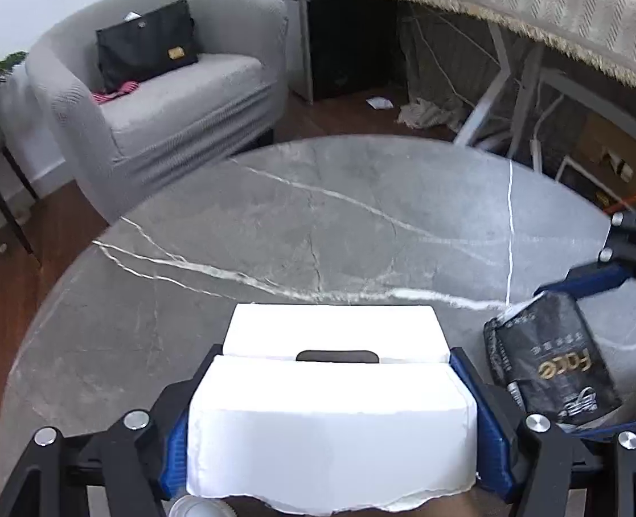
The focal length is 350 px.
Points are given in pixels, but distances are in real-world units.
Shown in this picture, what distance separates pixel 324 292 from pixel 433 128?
1.243 metres

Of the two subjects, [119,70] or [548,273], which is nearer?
[548,273]

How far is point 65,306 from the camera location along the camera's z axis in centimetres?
19.3

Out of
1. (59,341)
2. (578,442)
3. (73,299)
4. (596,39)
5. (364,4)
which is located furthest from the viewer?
(364,4)

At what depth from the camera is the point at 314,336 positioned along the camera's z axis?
11.8cm

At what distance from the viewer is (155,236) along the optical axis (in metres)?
0.227

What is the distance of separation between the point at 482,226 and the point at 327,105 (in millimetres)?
1353

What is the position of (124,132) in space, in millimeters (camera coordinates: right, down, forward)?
(-461, -295, 699)

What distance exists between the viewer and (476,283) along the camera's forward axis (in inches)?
7.31

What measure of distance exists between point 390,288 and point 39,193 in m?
1.638

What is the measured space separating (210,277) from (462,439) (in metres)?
0.165

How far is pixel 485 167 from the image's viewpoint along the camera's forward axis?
25.4cm

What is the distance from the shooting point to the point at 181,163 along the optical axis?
0.870m

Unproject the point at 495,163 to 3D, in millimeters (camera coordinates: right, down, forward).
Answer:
(147, -79, 257)

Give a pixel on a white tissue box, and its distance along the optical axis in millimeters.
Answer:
[333, 429], 79 millimeters

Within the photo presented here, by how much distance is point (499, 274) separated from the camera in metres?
0.188

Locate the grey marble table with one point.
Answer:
(339, 224)

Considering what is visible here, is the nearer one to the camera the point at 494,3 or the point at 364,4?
the point at 494,3

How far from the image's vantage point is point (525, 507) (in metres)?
0.045
